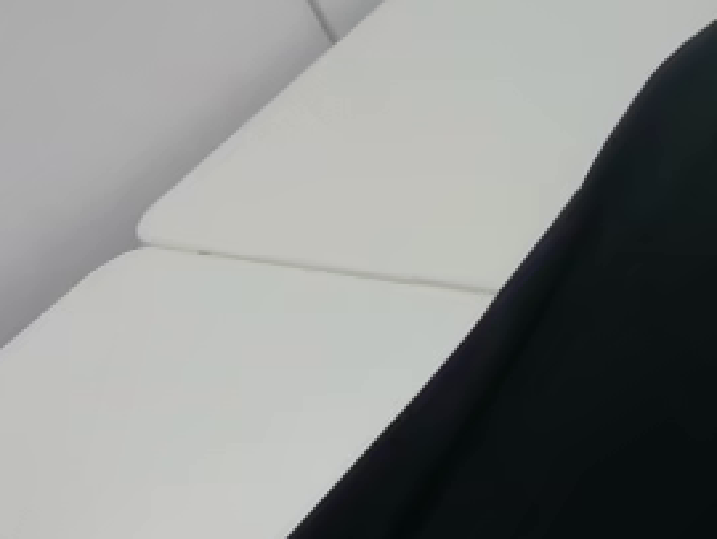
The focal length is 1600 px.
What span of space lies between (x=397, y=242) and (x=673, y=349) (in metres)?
0.182

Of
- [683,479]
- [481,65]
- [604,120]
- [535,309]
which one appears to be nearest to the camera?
[683,479]

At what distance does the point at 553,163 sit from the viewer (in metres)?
0.653

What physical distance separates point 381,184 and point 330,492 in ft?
0.710

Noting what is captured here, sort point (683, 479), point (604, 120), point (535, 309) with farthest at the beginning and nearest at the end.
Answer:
point (604, 120)
point (535, 309)
point (683, 479)

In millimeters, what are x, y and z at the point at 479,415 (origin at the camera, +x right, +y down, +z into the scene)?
(40, 48, 530)

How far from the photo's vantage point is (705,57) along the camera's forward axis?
65.8cm

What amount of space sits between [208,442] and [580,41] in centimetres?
26.6

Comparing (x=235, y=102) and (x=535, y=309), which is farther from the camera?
(x=235, y=102)

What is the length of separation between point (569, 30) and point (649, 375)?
29.1 cm

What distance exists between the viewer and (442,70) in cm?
79.3

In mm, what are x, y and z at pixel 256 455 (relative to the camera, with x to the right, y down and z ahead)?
(-37, 68, 585)

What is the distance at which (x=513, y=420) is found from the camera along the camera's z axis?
51.8cm

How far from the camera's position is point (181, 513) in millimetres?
578

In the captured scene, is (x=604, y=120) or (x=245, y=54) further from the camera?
(x=245, y=54)

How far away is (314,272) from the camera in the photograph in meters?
0.682

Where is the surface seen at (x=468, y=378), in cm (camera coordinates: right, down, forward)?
(3.8, 3.8, 55.1)

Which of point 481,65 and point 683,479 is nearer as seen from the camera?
point 683,479

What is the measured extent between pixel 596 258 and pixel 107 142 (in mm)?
351

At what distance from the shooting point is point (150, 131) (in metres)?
0.857

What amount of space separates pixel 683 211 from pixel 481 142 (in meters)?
0.149

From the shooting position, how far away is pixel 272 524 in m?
0.542

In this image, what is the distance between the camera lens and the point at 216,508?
56.9 cm
